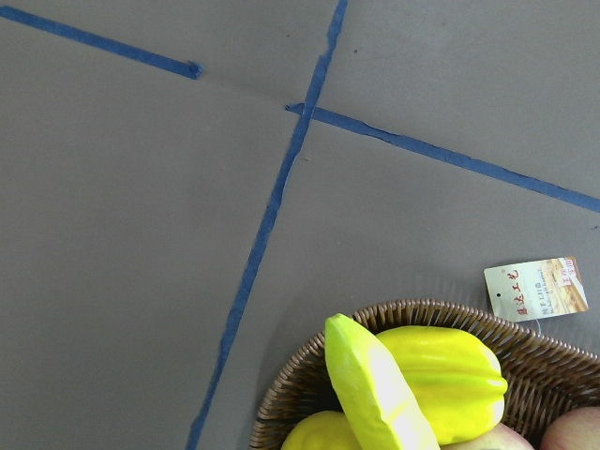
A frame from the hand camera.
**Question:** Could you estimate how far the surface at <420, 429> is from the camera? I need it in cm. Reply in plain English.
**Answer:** I'd say 23.3 cm.

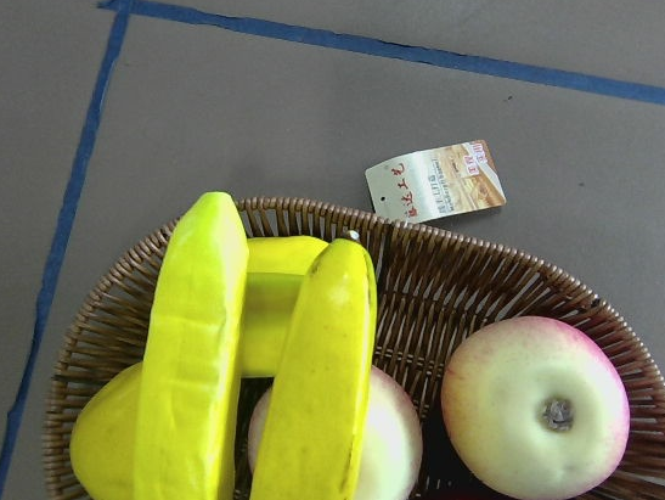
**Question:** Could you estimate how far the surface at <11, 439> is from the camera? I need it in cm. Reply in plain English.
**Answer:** I'd say 33.0 cm.

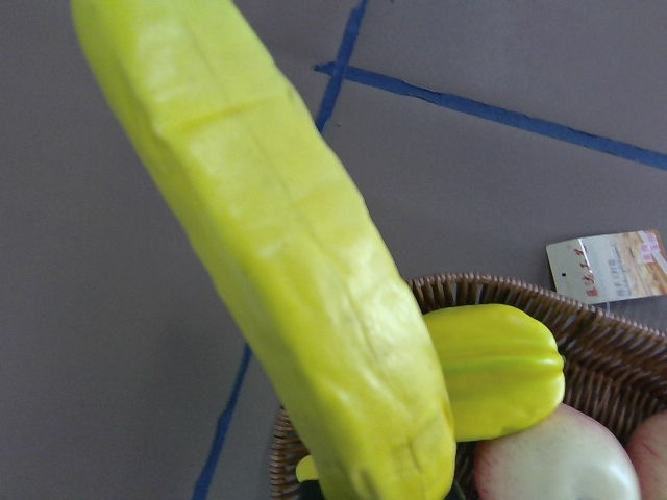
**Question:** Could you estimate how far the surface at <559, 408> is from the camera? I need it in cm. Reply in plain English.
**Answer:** I'd say 26.3 cm.

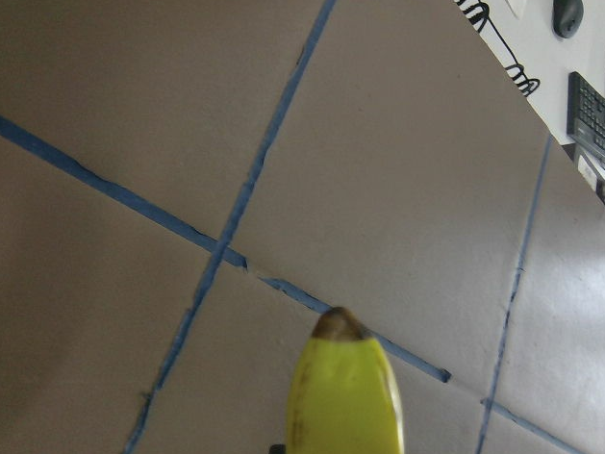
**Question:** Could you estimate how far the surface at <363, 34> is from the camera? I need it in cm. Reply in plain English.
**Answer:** I'd say 43.5 cm.

